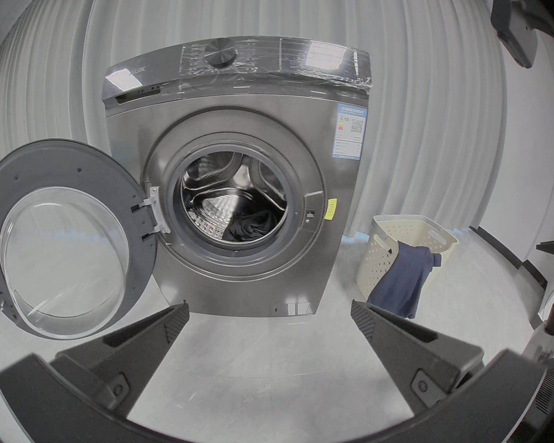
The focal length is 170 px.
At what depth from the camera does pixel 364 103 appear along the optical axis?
288 mm

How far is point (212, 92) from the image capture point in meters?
0.26

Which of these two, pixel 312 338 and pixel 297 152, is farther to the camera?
pixel 312 338

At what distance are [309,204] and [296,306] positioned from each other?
0.40 m

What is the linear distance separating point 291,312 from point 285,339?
4.07 inches

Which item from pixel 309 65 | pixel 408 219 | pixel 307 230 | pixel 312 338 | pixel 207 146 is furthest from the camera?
pixel 408 219

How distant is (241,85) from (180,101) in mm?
123

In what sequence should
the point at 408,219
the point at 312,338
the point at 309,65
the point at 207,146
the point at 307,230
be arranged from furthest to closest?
the point at 408,219, the point at 312,338, the point at 307,230, the point at 207,146, the point at 309,65

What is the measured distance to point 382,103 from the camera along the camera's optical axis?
71.4 centimetres

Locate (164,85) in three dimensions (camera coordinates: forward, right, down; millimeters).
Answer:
(237, -214, -264)

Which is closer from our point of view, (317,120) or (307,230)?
(317,120)

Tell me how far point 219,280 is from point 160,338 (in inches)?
18.63

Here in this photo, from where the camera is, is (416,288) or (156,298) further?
(156,298)

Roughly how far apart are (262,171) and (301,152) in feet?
0.98

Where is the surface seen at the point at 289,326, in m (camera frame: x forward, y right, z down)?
(0.612, 0.052, 0.407)

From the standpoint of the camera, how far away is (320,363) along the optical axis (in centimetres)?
48.2

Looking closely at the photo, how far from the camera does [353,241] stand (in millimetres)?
1140

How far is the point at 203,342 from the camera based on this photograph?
517 millimetres

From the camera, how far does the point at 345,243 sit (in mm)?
1107

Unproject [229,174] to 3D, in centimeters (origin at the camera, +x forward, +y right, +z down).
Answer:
(62.9, -18.2, -17.8)

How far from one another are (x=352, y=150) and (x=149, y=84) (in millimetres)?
440

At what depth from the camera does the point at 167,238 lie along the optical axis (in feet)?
1.42

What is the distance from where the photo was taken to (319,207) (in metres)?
0.41
